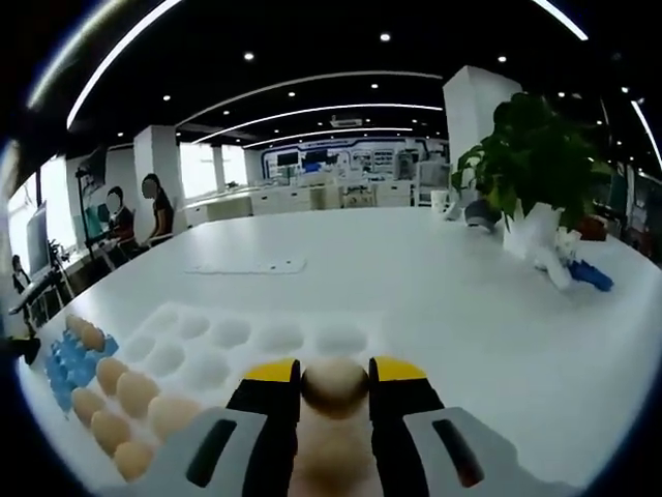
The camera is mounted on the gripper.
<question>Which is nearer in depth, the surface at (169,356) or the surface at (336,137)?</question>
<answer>The surface at (169,356) is in front.</answer>
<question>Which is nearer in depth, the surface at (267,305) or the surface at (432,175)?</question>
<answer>The surface at (267,305) is in front.</answer>
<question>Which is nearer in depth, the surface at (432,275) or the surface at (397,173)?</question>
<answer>The surface at (432,275) is in front.</answer>
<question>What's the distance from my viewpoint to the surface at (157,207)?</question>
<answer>Maybe 5.5 feet.</answer>
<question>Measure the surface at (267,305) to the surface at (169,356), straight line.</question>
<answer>roughly 0.5 feet</answer>
